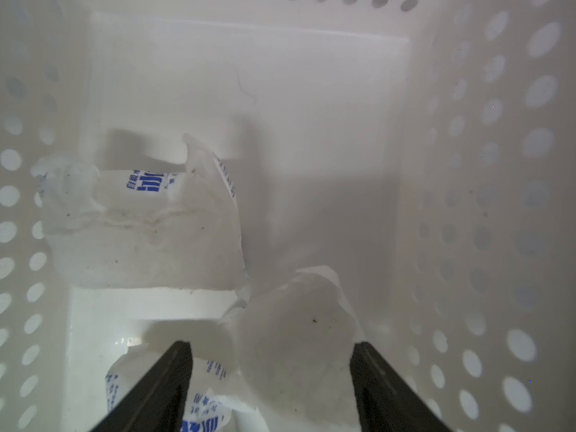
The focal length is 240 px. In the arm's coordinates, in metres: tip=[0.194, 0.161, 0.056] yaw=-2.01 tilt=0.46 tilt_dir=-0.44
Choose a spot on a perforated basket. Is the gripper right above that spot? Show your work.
Perforated basket: at (406, 127)
Where the gripper would land: (268, 308)
Offset right in the picture ≈ 0.077 m
Offset up in the picture ≈ 0.098 m
Picture right, in the arm's axes = (cos(yaw), sin(yaw)) = (cos(-2.01), sin(-2.01)) = (-0.425, -0.905)
Picture up, in the arm's axes = (-sin(yaw), cos(yaw)) = (0.905, -0.425)
Move = offset right × picture right + offset up × picture up = 0.077 × (-0.425, -0.905) + 0.098 × (0.905, -0.425) = (0.056, -0.111) m
Target = tip + move = (0.194, 0.161) + (0.056, -0.111) = (0.250, 0.050) m
Length of the move = √(0.056² + (-0.111)²) = 0.124 m
Lined up (within 0.02 m)? 0.124 ≥ 0.02, so no
